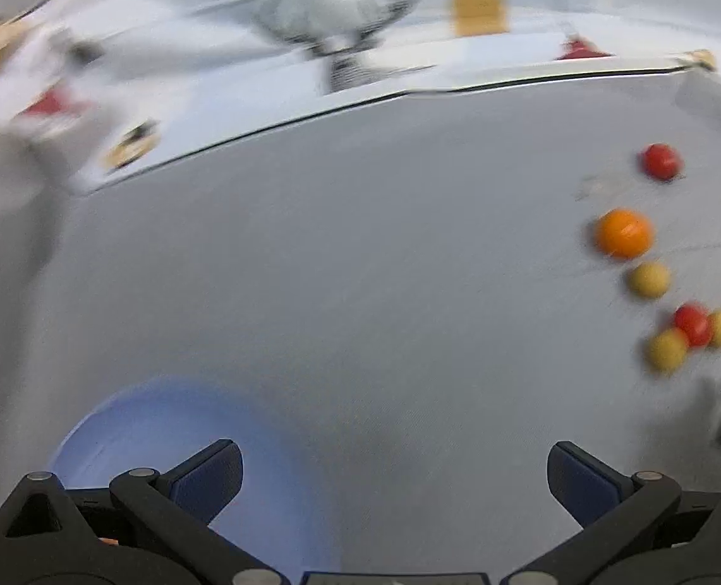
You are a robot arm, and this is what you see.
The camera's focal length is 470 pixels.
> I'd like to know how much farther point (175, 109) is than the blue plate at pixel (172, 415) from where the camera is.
Depth difference is 0.198 metres.
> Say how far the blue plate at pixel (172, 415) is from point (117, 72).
Best guess: 0.392 metres.
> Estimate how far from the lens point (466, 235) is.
About 0.325 metres from the camera.
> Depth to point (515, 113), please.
Somewhere near 0.381 metres.
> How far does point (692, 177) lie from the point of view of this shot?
Depth: 0.328 metres.
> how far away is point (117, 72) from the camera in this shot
About 0.429 metres.
